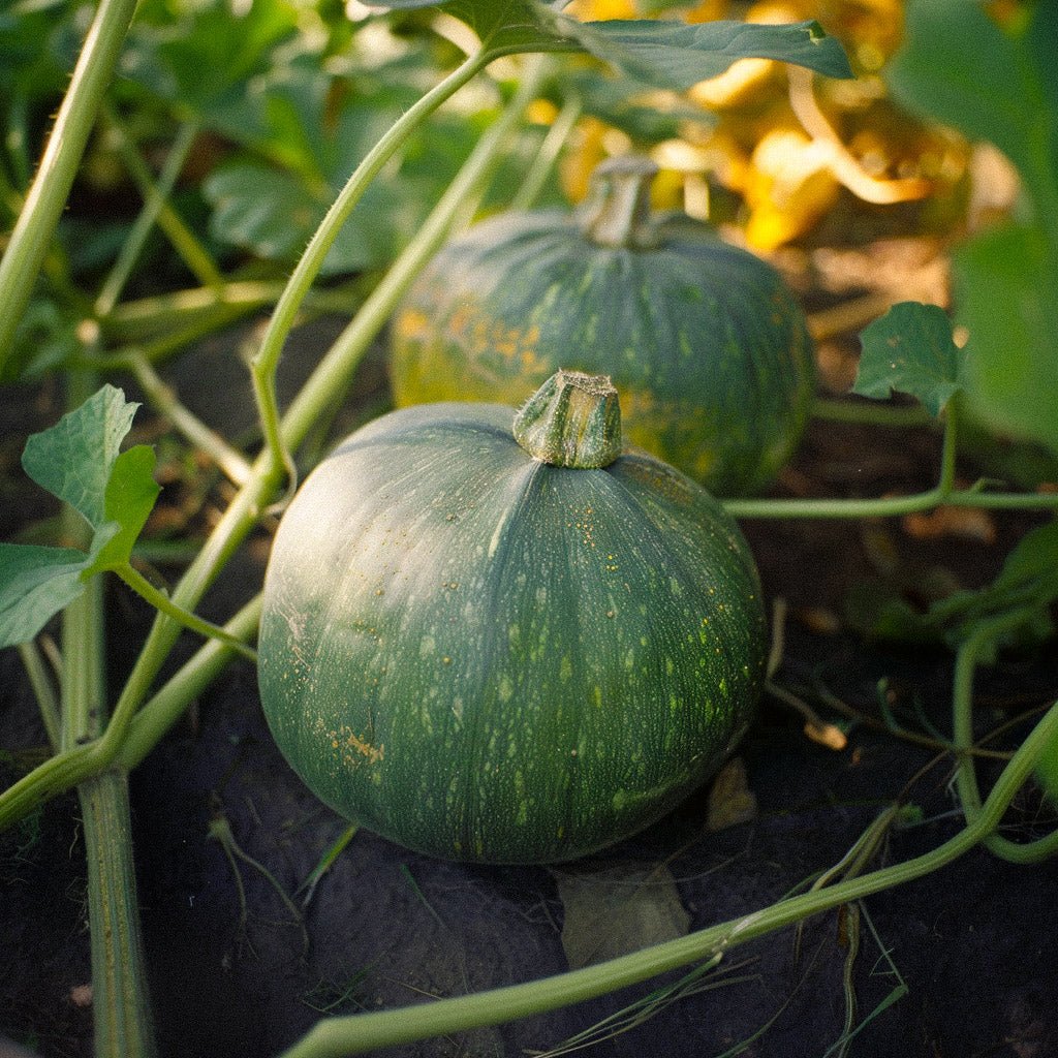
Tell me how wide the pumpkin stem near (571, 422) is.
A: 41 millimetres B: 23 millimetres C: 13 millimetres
A
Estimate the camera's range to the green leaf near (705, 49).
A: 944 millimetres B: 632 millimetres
B
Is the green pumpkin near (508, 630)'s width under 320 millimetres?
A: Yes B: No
A
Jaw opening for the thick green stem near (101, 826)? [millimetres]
17 millimetres
